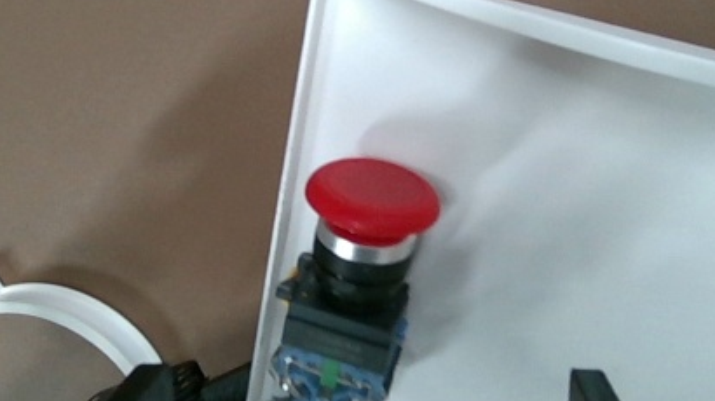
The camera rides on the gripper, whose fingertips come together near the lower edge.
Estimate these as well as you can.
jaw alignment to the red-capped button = 3 millimeters to the left, then 38 millimeters up
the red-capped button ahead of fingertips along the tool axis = 40 millimeters
